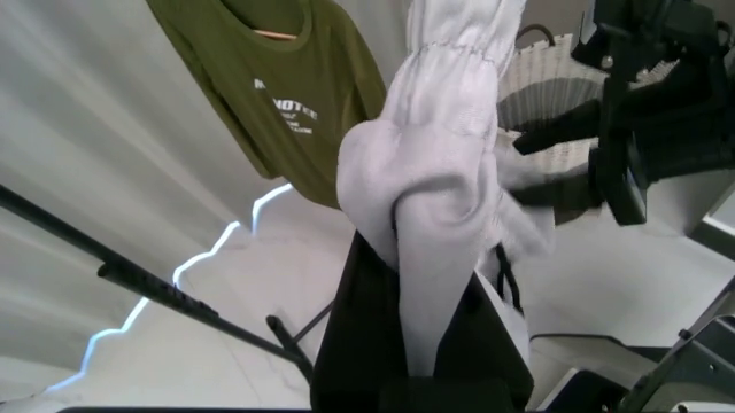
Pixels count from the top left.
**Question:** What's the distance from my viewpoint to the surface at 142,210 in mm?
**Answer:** 1265

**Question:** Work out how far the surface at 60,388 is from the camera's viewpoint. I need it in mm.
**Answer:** 1356

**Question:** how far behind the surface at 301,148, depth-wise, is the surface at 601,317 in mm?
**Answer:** 322

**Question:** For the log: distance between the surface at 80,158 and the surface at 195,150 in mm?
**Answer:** 321

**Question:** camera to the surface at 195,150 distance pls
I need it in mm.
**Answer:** 1264

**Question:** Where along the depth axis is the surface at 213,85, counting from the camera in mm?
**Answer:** 623

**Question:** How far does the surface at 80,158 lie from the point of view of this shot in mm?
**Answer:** 1053

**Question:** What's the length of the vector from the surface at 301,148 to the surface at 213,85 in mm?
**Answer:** 181

